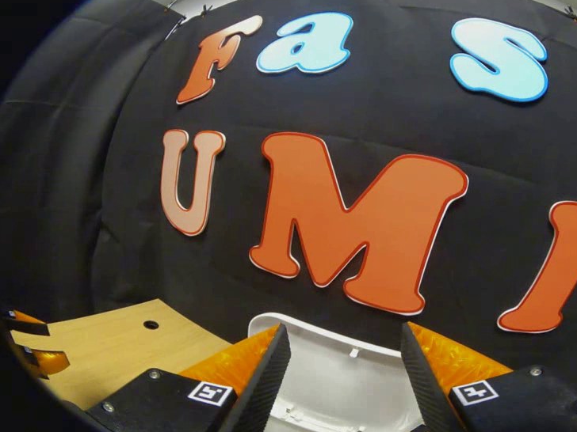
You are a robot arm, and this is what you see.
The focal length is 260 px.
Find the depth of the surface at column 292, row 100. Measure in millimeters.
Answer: It's roughly 427 millimeters from the lens.
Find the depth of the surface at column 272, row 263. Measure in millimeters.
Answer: It's roughly 497 millimeters from the lens.
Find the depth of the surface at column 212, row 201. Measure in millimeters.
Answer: It's roughly 564 millimeters from the lens.
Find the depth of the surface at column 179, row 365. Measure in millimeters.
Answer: It's roughly 541 millimeters from the lens.
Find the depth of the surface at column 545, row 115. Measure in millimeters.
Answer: It's roughly 207 millimeters from the lens.
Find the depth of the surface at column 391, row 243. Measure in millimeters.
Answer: It's roughly 368 millimeters from the lens.
